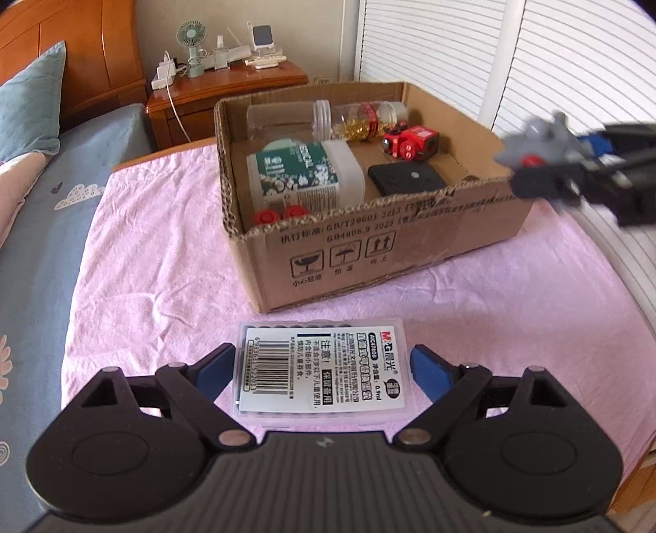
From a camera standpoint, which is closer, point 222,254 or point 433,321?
point 433,321

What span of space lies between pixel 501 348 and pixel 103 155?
793 mm

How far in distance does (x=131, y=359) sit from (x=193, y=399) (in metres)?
0.15

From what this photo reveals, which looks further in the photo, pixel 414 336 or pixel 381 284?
pixel 381 284

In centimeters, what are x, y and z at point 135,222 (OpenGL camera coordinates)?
(-19.5, 5.4, -26.8)

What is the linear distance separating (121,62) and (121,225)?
0.84 metres

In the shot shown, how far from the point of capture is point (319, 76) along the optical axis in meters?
1.12

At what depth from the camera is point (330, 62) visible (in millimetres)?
1083

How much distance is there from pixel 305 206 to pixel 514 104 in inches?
23.04

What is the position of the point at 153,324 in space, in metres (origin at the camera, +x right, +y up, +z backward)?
(-0.128, -0.037, -0.202)

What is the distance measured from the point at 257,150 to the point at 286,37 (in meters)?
1.01

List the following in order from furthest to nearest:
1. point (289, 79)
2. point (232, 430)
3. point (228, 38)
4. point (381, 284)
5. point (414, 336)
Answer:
point (228, 38)
point (289, 79)
point (381, 284)
point (414, 336)
point (232, 430)

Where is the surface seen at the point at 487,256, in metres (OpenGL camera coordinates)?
(0.148, 0.018, -0.249)

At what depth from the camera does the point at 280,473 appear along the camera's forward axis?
0.161ft

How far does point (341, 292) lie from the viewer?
218 mm

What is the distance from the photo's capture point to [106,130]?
23.79 inches

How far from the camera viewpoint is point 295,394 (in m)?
0.13

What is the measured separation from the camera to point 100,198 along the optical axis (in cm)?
43.6

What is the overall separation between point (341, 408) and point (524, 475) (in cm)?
9.4

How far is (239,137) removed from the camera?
0.34 meters

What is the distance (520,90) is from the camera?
0.45 m

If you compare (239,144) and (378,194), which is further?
(239,144)

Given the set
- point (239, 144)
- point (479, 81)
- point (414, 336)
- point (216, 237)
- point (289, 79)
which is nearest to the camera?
point (414, 336)
